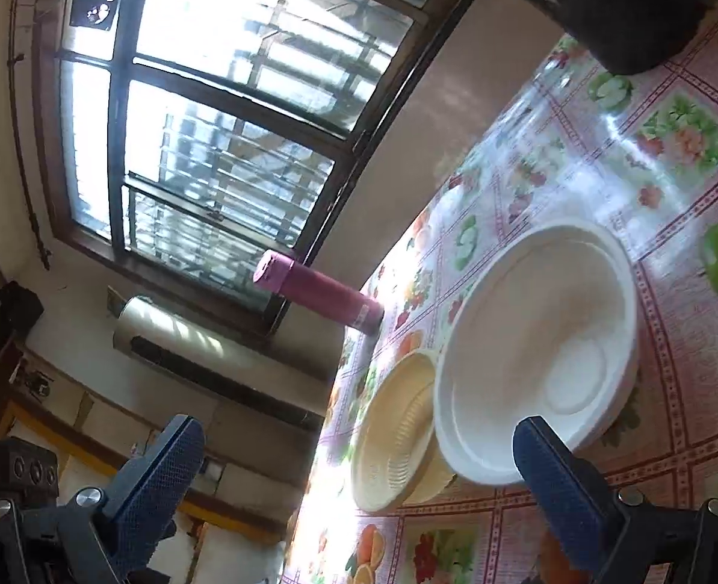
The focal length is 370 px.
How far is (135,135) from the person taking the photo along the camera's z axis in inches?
57.57

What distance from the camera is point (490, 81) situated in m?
0.922

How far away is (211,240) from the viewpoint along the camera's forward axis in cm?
188.5

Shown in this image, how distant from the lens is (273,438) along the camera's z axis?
83.84 inches

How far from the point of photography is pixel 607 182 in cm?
20.9

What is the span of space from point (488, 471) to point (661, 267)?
139mm

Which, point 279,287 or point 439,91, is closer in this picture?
point 279,287

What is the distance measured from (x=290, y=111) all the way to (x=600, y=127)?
1302mm

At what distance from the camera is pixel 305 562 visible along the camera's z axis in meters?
0.382

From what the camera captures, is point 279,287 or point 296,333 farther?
point 296,333

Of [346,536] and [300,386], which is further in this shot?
[300,386]

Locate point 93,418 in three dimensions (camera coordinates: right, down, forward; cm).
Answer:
(-159.3, 73.6, 170.3)

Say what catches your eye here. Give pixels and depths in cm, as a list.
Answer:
- cream bowl (396, 438): 31.8 cm
- white bowl (541, 348): 20.5 cm

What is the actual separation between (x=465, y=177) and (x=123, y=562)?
0.525 meters

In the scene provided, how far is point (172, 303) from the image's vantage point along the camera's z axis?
2.121 meters

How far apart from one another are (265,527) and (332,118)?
7.103 feet

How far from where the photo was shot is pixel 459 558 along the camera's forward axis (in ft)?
0.592

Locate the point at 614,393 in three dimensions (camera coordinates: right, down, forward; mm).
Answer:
(84, 32, 97)
